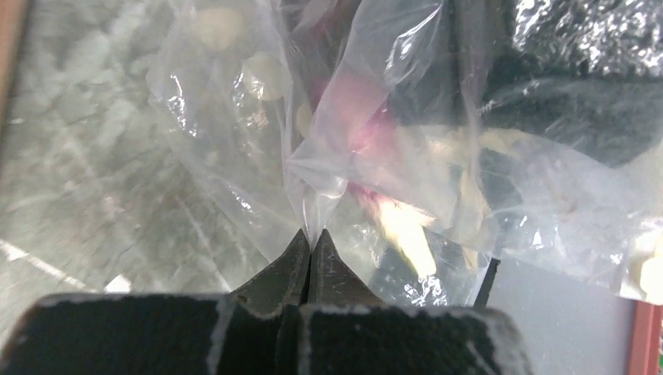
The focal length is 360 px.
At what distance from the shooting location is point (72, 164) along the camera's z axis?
158mm

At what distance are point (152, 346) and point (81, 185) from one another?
0.162 m

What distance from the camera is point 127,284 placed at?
16.5 centimetres

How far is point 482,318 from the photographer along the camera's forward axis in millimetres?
33

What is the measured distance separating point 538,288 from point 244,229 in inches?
12.79

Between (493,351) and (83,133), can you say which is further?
(83,133)

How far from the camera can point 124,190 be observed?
16.8 cm

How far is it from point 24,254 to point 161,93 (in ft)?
0.307

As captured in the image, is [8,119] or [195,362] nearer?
[195,362]

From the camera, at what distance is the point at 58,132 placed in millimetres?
156

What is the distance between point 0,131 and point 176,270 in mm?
93

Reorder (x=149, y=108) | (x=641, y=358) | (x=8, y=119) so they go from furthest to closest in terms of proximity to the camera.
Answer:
(x=641, y=358) → (x=149, y=108) → (x=8, y=119)

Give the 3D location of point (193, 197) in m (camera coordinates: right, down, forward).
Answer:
(-0.073, 0.005, 0.186)

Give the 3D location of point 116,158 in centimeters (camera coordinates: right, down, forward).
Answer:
(-10.2, -1.4, 16.8)

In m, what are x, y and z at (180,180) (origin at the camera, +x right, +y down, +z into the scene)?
(-0.078, -0.003, 0.183)

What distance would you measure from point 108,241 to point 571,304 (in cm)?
47.0

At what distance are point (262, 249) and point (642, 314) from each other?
0.625 m

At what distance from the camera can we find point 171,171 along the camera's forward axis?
7.15 inches

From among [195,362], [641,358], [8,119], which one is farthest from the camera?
[641,358]

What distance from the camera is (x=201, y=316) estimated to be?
0.107 feet

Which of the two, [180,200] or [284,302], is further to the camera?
[180,200]

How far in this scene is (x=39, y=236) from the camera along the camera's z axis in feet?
0.488

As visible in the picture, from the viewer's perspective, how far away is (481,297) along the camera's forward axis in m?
0.309
